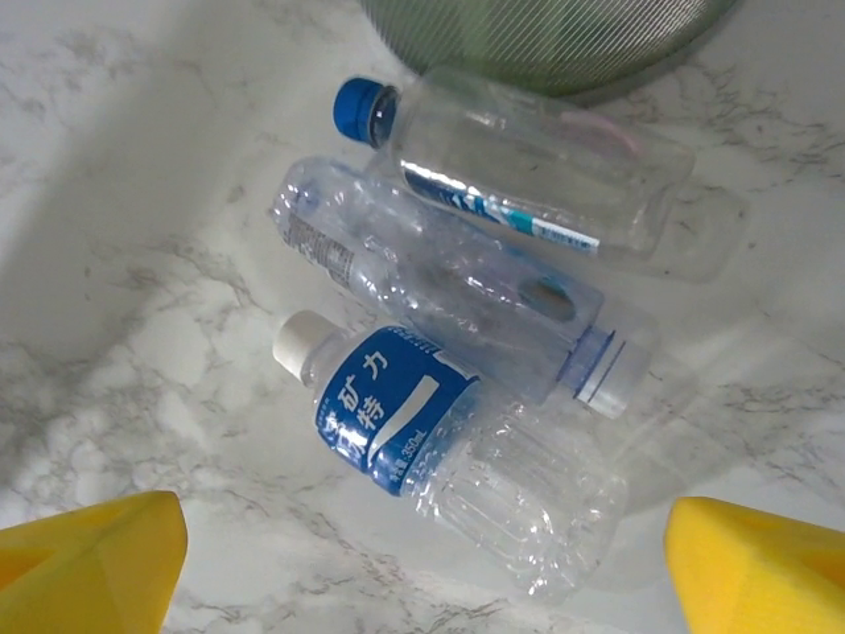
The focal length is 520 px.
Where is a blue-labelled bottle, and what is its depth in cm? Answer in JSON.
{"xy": [578, 178], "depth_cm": 21.0}
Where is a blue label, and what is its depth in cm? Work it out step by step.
Position in the image: (386, 399)
Edge pixels: (349, 459), (429, 342)
Apparent size = sqrt((429 - 349)**2 + (459 - 342)**2) = 142 px
Actual size ~ 5.9 cm
Distance = focal length * actual size / apparent size = 520 * 5.9 / 142 = 21.6 cm
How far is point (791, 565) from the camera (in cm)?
6.5
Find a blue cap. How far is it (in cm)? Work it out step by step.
Position in the image: (357, 98)
Edge pixels: (349, 138), (362, 78)
Apparent size = sqrt((362 - 349)**2 + (138 - 78)**2) = 61 px
Actual size ~ 2.8 cm
Distance = focal length * actual size / apparent size = 520 * 2.8 / 61 = 23.9 cm
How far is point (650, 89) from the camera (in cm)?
25.2
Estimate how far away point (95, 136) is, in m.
0.347
